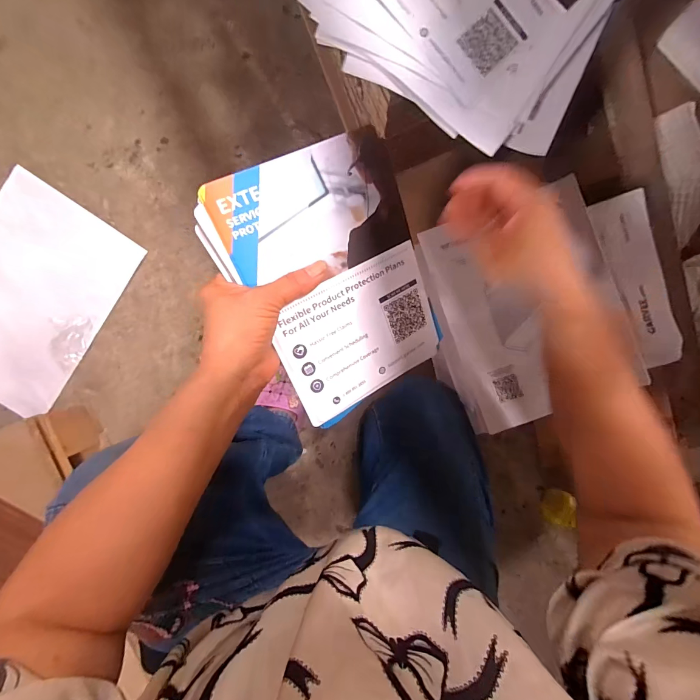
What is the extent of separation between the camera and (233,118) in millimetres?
677

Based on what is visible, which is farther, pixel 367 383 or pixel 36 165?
pixel 36 165

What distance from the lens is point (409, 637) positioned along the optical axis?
0.204 metres

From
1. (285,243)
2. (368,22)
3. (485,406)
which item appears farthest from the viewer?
(485,406)

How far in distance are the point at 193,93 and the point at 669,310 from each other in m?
0.882

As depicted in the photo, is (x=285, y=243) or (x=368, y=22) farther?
(x=368, y=22)

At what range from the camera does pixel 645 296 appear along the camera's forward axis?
45.7 cm

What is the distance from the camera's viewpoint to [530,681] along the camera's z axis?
0.510 ft

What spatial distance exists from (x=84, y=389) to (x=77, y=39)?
68.9 cm

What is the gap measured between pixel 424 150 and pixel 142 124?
56.3cm

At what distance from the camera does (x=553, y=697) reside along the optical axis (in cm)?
14.8

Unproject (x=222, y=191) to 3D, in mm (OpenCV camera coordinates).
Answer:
(-93, -116, 248)

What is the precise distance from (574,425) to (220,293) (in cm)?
32.8

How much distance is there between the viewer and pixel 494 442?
2.247ft

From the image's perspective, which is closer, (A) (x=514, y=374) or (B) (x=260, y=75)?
(A) (x=514, y=374)

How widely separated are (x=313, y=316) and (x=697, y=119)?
2.389 ft

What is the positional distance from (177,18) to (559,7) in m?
0.722

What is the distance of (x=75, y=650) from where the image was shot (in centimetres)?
20.5

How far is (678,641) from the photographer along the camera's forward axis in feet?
0.610

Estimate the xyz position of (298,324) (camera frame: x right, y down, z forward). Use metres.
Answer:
(-0.044, -0.021, 0.288)

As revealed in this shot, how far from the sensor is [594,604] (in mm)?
224

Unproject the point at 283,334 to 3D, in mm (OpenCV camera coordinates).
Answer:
(-56, -13, 285)

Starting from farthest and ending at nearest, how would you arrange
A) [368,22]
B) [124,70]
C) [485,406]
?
[124,70]
[485,406]
[368,22]
